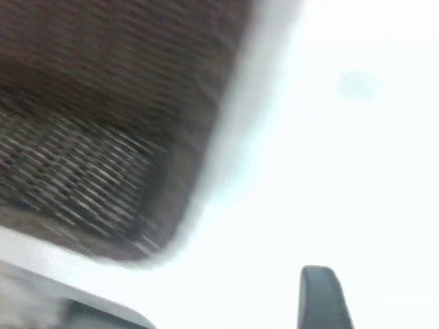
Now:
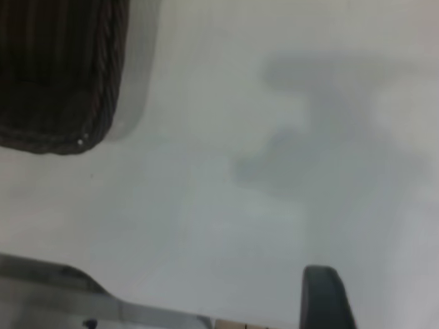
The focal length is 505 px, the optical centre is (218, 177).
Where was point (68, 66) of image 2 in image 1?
[141, 101]
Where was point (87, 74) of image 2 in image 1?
[163, 116]
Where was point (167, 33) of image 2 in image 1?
[272, 70]
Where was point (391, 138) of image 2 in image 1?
out of view
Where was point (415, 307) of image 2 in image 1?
out of view
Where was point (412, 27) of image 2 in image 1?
out of view
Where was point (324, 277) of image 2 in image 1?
on the gripper
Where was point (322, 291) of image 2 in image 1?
on the gripper
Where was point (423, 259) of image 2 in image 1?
out of view
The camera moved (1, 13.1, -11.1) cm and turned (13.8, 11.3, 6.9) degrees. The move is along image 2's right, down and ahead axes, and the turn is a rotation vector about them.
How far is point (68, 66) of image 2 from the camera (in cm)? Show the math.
Match in image 1: (141, 101)
Lens distortion: small
With the camera's turn undone = (141, 101) rotated by (-13.8, -11.3, -6.9) degrees = (33, 239)
Shift in y = 239 - 66 = 173 px
Pixels from centre = 239 - 177 = 62 px
Depth = (focal length · move down - pixels from centre · move ahead) / shift = (505 · 13.1 - 62 · (-11.1)) / 173 = (6615.5 - (-688.2)) / 173 = 7303.7 / 173 = 42.2 cm
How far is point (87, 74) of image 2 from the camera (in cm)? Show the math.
Match in image 1: (163, 116)
Lens distortion: small
With the camera's turn undone = (163, 116) rotated by (-13.8, -11.3, -6.9) degrees = (58, 252)
Shift in y = 252 - 74 = 178 px
Pixels from centre = 252 - 177 = 75 px
Depth = (focal length · move down - pixels from centre · move ahead) / shift = (505 · 13.1 - 75 · (-11.1)) / 178 = (6615.5 - (-832.5)) / 178 = 7448 / 178 = 41.8 cm
